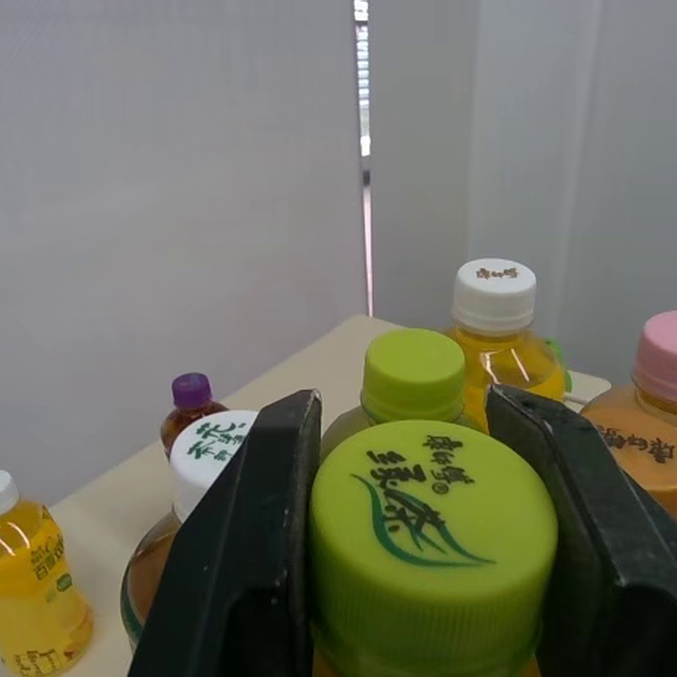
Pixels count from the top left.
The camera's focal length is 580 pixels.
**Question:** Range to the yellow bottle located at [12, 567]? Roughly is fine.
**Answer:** 35 cm.

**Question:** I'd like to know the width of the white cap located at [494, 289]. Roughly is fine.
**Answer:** 3 cm.

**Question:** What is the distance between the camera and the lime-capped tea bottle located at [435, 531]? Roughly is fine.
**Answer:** 7 cm.

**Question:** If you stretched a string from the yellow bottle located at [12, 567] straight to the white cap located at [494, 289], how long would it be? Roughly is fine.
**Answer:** 34 cm.

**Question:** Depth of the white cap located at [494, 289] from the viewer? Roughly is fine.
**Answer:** 20 cm.

